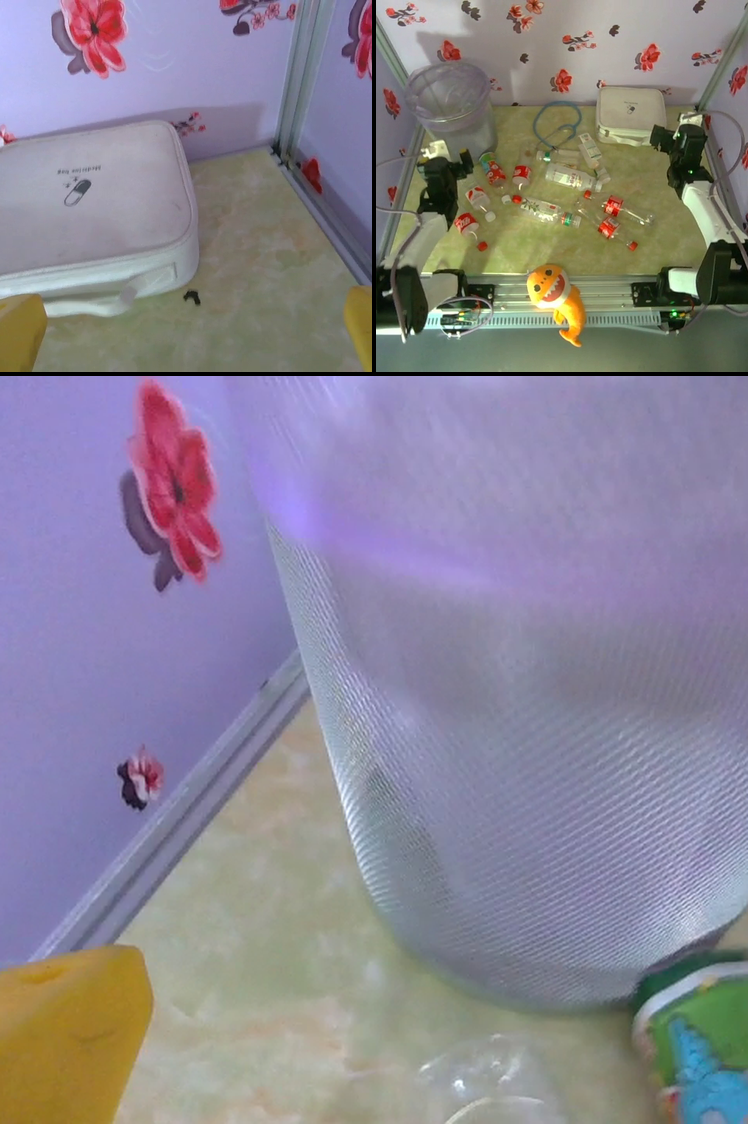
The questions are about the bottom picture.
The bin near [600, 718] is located 6.7 cm from the end effector's fingertips.
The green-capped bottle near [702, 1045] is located 17.5 cm from the end effector's fingertips.
